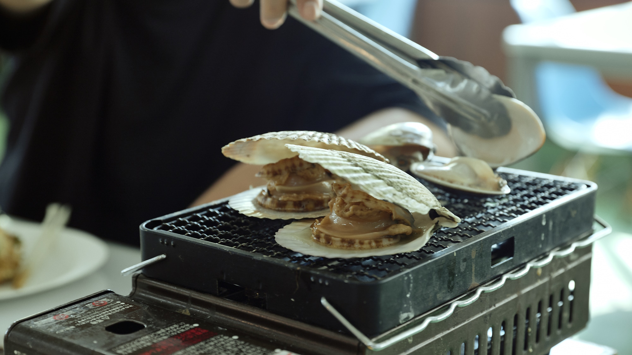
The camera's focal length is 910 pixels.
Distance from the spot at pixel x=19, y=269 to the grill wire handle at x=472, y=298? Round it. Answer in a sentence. The real-world distance between the grill wire handle at x=472, y=298 and the spot at pixel x=19, y=269 is approximately 0.48 m.
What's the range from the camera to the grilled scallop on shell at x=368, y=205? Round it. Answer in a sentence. From the lens, the grilled scallop on shell at x=368, y=205 is about 0.57 m away.
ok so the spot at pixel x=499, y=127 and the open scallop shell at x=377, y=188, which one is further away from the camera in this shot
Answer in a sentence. Checking the spot at pixel x=499, y=127 against the open scallop shell at x=377, y=188, the farther from the camera turns out to be the spot at pixel x=499, y=127.
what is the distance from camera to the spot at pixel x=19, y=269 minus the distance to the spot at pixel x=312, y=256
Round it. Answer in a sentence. The camera's distance to the spot at pixel x=19, y=269 is greater than its distance to the spot at pixel x=312, y=256 by 0.31 m.
